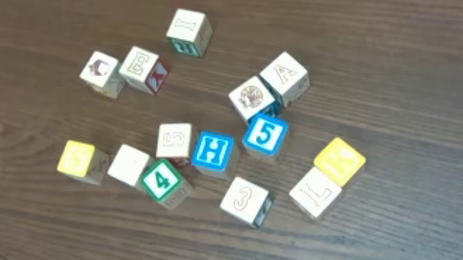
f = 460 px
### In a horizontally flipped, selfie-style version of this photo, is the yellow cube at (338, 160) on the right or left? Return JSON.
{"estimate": "left"}

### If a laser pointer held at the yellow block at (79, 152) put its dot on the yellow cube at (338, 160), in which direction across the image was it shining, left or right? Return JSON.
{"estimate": "right"}

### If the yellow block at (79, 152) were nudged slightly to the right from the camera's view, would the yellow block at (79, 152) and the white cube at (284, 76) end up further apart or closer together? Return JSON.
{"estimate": "closer together"}

